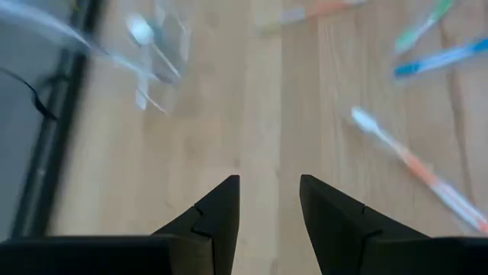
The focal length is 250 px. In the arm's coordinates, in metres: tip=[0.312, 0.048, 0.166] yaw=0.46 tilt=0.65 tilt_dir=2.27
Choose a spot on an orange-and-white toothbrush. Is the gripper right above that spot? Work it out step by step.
Orange-and-white toothbrush: at (458, 203)
Spot straight below the gripper: (284, 200)
Gap right in the picture ~ 0.171 m
Gap up in the picture ~ -0.006 m
Picture right, in the arm's axes = (cos(yaw), sin(yaw)) = (cos(0.46), sin(0.46)) = (0.896, 0.444)
Picture up, in the arm's axes = (-sin(yaw), cos(yaw)) = (-0.444, 0.896)
Move = gap right * picture right + gap up * picture up = 0.171 * (0.896, 0.444) + (-0.006) * (-0.444, 0.896) = (0.156, 0.071) m
New position = tip + move = (0.312, 0.048) + (0.156, 0.071) = (0.468, 0.119) m
Length of the move = sqrt(0.156**2 + 0.071**2) = 0.171 m
Lined up (within 0.02 m)? 0.171 >= 0.02, so no
